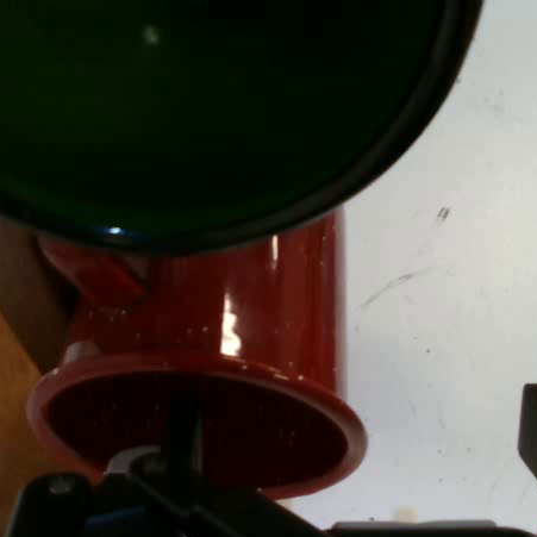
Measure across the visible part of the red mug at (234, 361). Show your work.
Actual span ≈ 8.2 cm
Edge pixels: (42, 379), (342, 351)
Span in pixels = √((342 - 42)² + (379 - 351)²) = 301 px
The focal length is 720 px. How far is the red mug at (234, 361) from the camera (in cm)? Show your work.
Depth = focal length · actual span / span in pixels = 720 · 8.2 / 301 = 19.6 cm
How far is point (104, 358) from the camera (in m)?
0.177
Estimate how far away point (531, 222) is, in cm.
34.6
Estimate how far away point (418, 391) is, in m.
0.308
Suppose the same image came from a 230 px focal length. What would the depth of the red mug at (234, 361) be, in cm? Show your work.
Depth = focal length · actual span / span in pixels = 230 · 8.2 / 301 = 6.3 cm
